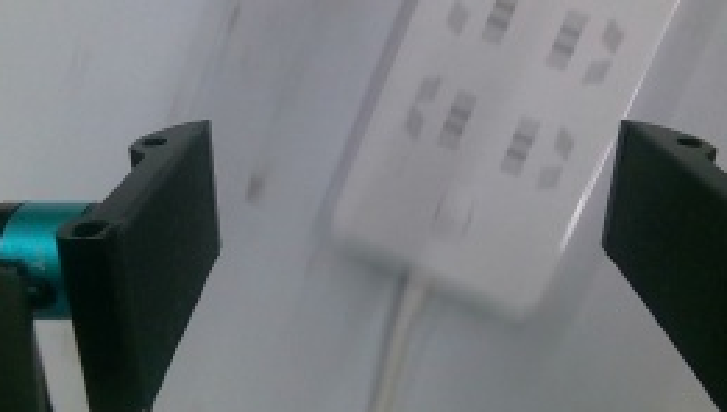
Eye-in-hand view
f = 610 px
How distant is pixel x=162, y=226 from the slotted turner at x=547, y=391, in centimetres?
Can't see any slotted turner
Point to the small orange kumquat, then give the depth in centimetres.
No small orange kumquat in view
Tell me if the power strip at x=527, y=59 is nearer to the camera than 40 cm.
Yes
